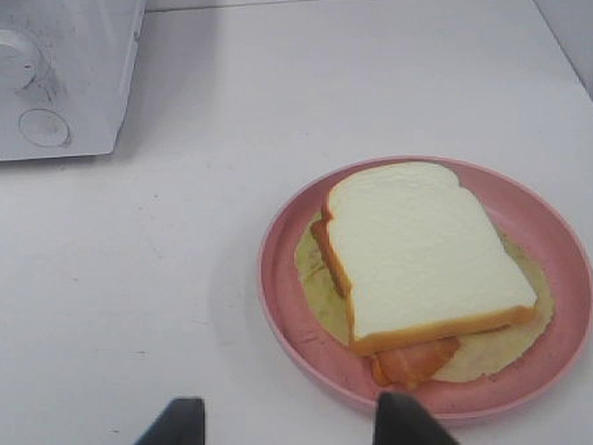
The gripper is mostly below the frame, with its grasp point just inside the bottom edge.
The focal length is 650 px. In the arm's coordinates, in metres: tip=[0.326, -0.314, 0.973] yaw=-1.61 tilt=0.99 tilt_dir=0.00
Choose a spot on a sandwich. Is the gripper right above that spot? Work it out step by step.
Sandwich: pixel (427, 252)
Where the gripper would land: below the image
Gap right in the image: about 0.079 m
Gap up in the image: about 0.197 m
Image right, in the arm's axes = (cos(yaw), sin(yaw)) = (cos(-1.61), sin(-1.61)) = (-0.039, -0.999)
Image up, in the arm's axes = (-sin(yaw), cos(yaw)) = (0.999, -0.039)
Move = gap right * image right + gap up * image up = 0.079 * (-0.039, -0.999) + 0.197 * (0.999, -0.039) = (0.194, -0.087) m
New position = tip + move = (0.326, -0.314) + (0.194, -0.087) = (0.520, -0.401) m
Length of the move = sqrt(0.194^2 + (-0.087)^2) = 0.213 m
Lined up (within 0.02 m)? 0.213 >= 0.02, so no
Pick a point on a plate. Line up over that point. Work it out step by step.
Plate: pixel (277, 278)
Where the gripper would land: below the image
Gap right in the image: about -0.013 m
Gap up in the image: about 0.207 m
Image right, in the arm's axes = (cos(yaw), sin(yaw)) = (cos(-1.61), sin(-1.61)) = (-0.039, -0.999)
Image up, in the arm's axes = (-sin(yaw), cos(yaw)) = (0.999, -0.039)
Move = gap right * image right + gap up * image up = -0.013 * (-0.039, -0.999) + 0.207 * (0.999, -0.039) = (0.207, 0.005) m
New position = tip + move = (0.326, -0.314) + (0.207, 0.005) = (0.533, -0.309) m
Length of the move = sqrt(0.207^2 + 0.005^2) = 0.207 m
Lined up to begin with (within 0.02 m)? 0.207 >= 0.02, so no
